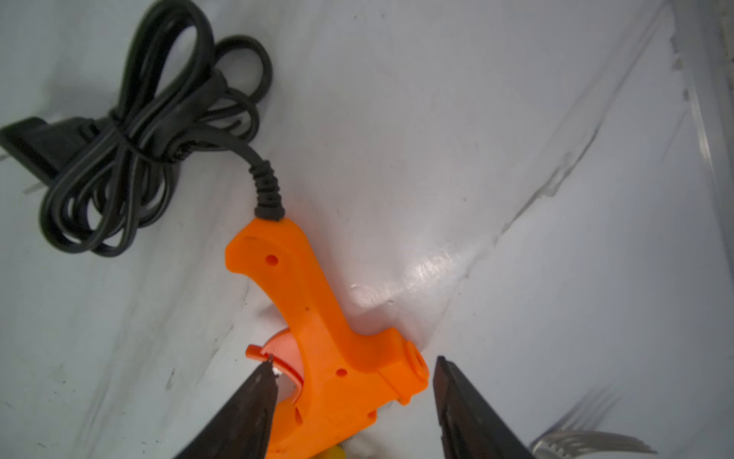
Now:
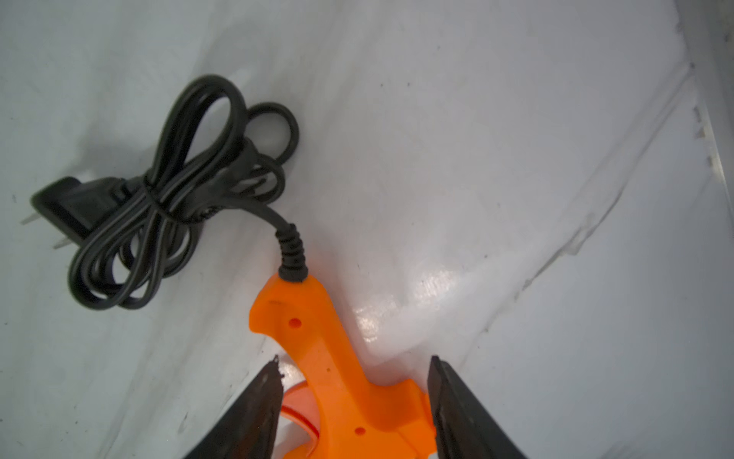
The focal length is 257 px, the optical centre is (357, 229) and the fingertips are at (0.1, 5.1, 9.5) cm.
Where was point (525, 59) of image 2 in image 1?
out of view
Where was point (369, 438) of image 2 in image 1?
[350, 379]
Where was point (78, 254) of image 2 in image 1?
[48, 195]
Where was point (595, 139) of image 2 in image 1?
[572, 73]
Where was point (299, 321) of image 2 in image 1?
[276, 258]
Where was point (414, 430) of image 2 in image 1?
[394, 371]
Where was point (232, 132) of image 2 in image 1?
[199, 58]
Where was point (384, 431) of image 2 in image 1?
[365, 372]
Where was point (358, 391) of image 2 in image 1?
[338, 332]
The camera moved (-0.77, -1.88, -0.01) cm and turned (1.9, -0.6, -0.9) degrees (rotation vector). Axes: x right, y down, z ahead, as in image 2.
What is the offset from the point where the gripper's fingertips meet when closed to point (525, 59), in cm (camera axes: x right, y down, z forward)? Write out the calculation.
In image 1: out of view, so can't triangulate
Depth ~ 9.2 cm
Right of the camera ~ 6.1 cm
Down from the camera ~ -5.7 cm
Offset = (right, down, depth) - fingertips = (6.1, -5.7, 9.2) - (0.1, 5.1, 9.5) = (6.0, -10.8, -0.3) cm
Between the fingers? no
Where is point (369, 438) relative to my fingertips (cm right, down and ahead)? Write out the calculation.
In image 1: (350, 379)
Lens distortion: small
With the camera's turn undone = (350, 379) rotated by (-1.9, 0.6, 0.9) degrees = (350, 390)
Shift in y = 390 - 438 = -48 px
Pixels from centre = 390 - 229 = 161 px
Depth = (focal length * move down - pixels from centre * move ahead) / shift = (257 * (-1.88) - 161 * (-0.01)) / (-48) = (-483.16 - (-1.61)) / (-48) = -481.55 / (-48) = 10.0 cm
Right of the camera ~ 0.5 cm
Down from the camera ~ 7.6 cm
Offset = (right, down, depth) - fingertips = (0.5, 7.6, 10.0) - (0.1, 5.1, 9.5) = (0.4, 2.5, 0.5) cm
Between the fingers? no
